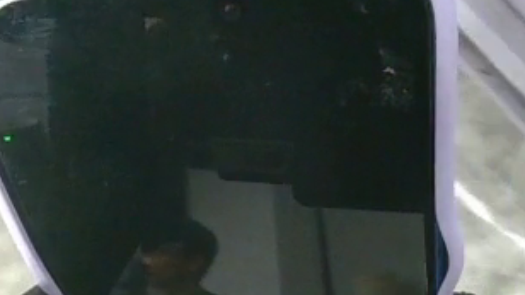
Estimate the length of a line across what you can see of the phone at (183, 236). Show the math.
Actual span: about 7.3 cm
Edges: (22, 256), (454, 204)
Span in the image = sqrt((454 - 22)^2 + (256 - 204)^2) = 435 px
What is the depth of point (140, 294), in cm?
13.2
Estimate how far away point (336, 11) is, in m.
0.10
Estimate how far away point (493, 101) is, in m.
0.34
